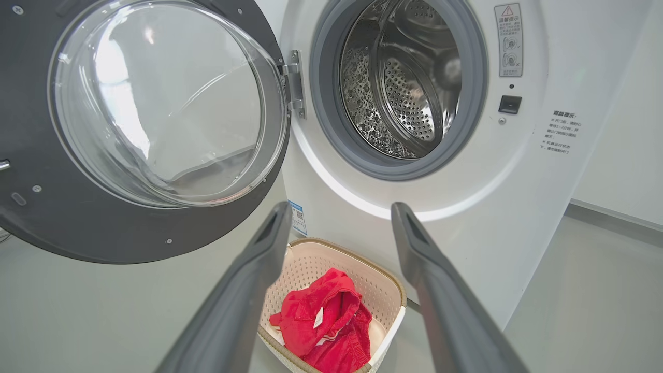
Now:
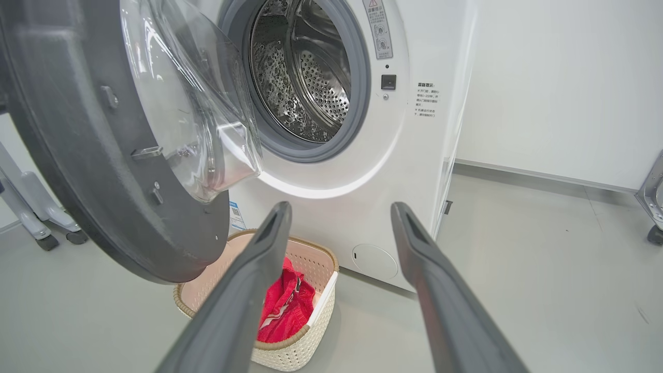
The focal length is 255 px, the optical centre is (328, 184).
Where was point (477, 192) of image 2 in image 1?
[570, 236]
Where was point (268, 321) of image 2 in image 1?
[322, 341]
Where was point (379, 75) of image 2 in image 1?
[499, 95]
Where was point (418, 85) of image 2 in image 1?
[554, 113]
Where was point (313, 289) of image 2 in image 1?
[369, 314]
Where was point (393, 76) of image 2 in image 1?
[518, 99]
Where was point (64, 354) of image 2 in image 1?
[129, 324]
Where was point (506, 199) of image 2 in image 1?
[607, 250]
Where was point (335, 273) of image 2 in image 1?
[403, 308]
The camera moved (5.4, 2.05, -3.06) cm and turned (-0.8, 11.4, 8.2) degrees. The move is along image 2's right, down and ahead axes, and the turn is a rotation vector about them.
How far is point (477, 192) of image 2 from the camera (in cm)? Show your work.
Match in image 1: (570, 236)
Lens distortion: too large to triangulate
Depth: about 91.8 cm
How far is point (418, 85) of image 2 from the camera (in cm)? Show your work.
Match in image 1: (554, 113)
Lens distortion: too large to triangulate
Depth: about 34.0 cm
